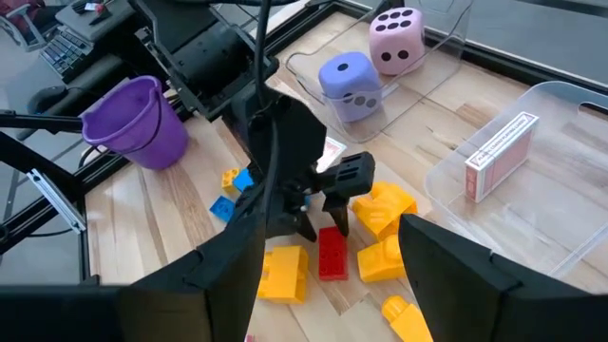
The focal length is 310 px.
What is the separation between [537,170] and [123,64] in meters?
1.067

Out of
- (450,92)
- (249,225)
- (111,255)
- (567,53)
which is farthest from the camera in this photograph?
(567,53)

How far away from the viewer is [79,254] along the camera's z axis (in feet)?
1.887

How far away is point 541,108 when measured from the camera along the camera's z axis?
40.9cm

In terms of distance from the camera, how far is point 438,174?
40.2cm

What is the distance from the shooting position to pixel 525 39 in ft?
5.376

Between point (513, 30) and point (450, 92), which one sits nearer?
point (450, 92)

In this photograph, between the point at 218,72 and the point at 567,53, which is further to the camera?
the point at 567,53

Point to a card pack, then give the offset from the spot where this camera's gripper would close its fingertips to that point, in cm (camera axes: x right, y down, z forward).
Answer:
(502, 150), offset (19.6, -4.1, 21.1)

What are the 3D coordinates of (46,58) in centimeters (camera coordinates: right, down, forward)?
(-93.1, -40.9, 110.2)

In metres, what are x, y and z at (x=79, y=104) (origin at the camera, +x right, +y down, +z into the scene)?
(-0.654, -0.198, 0.889)

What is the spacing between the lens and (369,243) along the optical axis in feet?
1.272

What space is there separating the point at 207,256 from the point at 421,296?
0.203 feet

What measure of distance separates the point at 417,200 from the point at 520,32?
1835mm

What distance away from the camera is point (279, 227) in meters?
0.303

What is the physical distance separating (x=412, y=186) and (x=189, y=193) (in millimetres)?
385

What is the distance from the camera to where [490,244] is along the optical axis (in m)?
0.338

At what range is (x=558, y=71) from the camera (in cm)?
41.5
